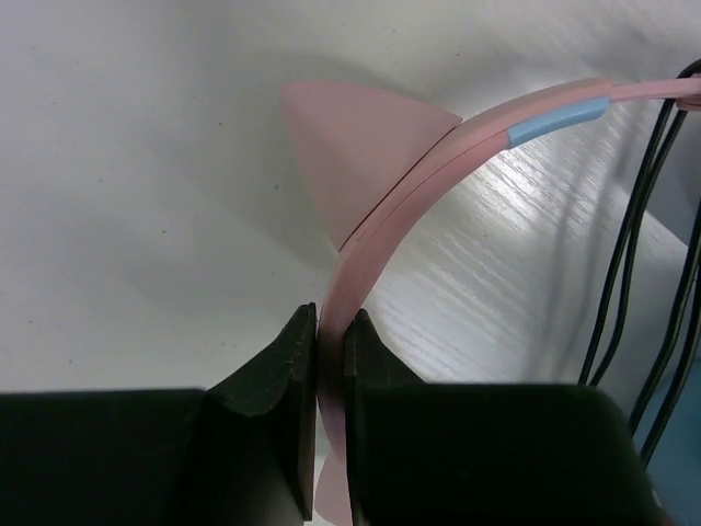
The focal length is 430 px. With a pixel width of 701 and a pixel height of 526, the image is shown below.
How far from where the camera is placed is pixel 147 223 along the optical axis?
6.63 inches

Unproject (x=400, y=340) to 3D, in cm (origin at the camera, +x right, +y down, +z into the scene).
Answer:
(1.9, 3.2, 17.9)

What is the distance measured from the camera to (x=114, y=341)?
7.52 inches

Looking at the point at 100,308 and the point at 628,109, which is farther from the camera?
the point at 100,308

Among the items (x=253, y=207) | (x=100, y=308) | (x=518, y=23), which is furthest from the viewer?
(x=100, y=308)

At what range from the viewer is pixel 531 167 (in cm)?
14.9

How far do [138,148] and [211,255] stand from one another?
0.156 feet

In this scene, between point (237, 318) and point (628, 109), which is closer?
point (628, 109)

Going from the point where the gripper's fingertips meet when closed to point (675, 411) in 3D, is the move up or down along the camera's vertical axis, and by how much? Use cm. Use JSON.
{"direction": "down", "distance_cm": 3.7}

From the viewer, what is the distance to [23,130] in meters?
0.16

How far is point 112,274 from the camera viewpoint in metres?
0.18

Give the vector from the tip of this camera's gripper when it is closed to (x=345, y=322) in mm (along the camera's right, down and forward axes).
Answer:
(4, -2, -29)

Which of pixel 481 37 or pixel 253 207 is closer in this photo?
pixel 481 37

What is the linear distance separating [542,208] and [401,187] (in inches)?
2.93

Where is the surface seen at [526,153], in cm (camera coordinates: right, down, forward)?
(5.9, -3.8, 14.8)

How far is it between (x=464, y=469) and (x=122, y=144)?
0.17 metres

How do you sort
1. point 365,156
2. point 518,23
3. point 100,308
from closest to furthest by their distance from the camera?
point 365,156 → point 518,23 → point 100,308

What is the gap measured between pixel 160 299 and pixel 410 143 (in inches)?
5.08

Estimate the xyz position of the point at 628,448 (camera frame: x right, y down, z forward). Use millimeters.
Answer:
(21, 14, 32)

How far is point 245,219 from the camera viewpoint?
16.5 cm

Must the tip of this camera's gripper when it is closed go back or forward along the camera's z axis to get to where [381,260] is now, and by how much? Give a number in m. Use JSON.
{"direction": "back", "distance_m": 0.034}

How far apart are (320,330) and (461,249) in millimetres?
69

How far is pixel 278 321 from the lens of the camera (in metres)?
0.18

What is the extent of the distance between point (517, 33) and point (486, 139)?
5.8 cm

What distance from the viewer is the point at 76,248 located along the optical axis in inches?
6.89

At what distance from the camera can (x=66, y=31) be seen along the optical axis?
0.474 feet

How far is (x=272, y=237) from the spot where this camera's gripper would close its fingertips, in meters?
0.04
